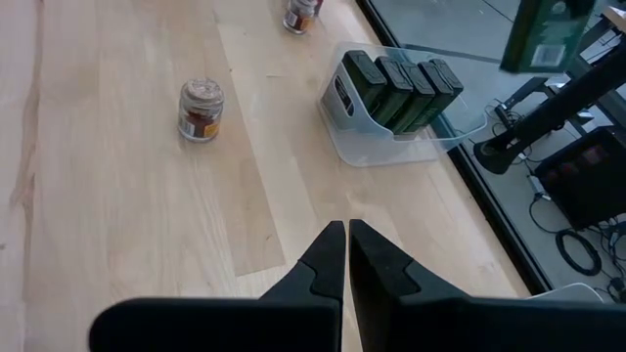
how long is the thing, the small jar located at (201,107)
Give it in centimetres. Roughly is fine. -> Roughly 6 centimetres.
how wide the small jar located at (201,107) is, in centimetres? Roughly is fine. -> Roughly 4 centimetres.
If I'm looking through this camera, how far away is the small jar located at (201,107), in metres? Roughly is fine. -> Roughly 0.29 metres.
